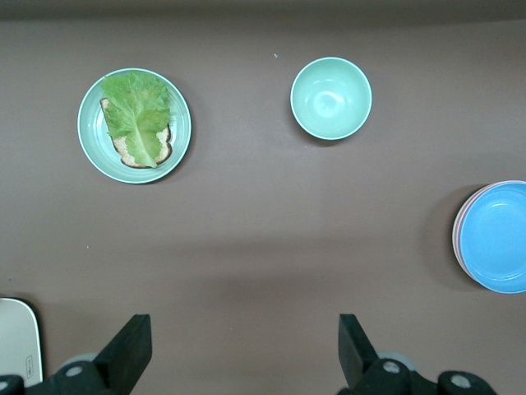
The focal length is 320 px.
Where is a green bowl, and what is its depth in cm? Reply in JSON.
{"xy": [331, 95], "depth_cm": 56.3}
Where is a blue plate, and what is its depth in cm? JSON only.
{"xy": [491, 236], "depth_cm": 57.8}
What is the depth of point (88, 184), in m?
0.58
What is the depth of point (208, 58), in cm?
57.1
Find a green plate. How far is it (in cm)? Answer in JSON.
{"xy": [95, 140], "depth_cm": 56.7}
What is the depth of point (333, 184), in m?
0.58
